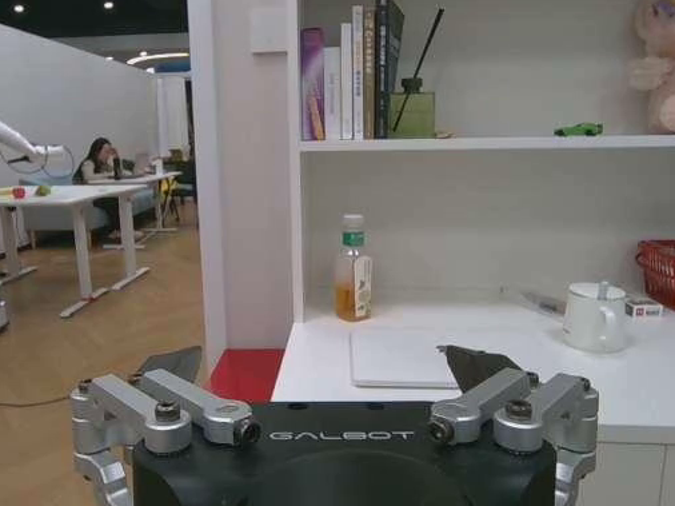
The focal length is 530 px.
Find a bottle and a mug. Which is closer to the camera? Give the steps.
Bottle: at (354, 267), depth ≈ 98.5 cm
Mug: at (594, 322), depth ≈ 83.6 cm
Depths: 83.6 < 98.5
Answer: mug
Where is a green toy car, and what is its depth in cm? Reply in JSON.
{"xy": [582, 128], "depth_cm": 96.1}
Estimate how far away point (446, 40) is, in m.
1.107
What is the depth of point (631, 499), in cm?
66.1
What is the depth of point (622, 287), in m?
1.169
